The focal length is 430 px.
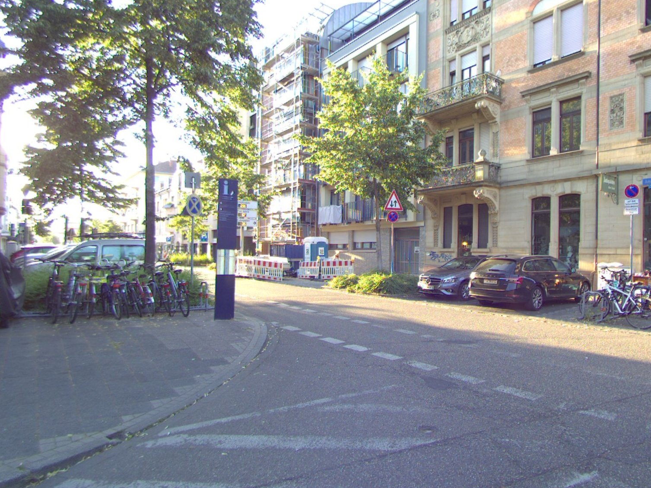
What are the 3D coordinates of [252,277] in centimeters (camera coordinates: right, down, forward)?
(-364, 163, 2178)

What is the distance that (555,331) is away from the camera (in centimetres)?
786

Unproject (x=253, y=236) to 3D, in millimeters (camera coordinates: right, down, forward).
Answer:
(-5954, -591, 36301)

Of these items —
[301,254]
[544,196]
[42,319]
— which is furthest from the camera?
[301,254]

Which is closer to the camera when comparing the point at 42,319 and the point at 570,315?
the point at 42,319

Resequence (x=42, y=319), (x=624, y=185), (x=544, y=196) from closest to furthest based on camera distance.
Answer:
(x=42, y=319) < (x=624, y=185) < (x=544, y=196)

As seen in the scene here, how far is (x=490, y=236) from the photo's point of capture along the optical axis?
19.3m

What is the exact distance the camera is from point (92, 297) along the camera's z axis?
8.57 meters

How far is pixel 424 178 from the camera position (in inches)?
717

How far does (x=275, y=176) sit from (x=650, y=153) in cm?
2636

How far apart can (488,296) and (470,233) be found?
9128mm

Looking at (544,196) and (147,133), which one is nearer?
(147,133)

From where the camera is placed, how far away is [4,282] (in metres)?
7.48

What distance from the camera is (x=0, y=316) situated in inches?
291

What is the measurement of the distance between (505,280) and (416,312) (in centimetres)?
280

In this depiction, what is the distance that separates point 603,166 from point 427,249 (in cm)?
940

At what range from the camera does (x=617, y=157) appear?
48.5ft

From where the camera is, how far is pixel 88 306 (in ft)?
27.9

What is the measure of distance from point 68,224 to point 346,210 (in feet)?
75.5

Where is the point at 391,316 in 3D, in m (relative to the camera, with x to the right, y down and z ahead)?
(1.48, 1.56, 9.51)

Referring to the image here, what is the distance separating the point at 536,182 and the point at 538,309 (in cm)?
841

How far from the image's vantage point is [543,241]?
731 inches

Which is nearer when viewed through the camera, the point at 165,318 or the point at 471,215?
the point at 165,318
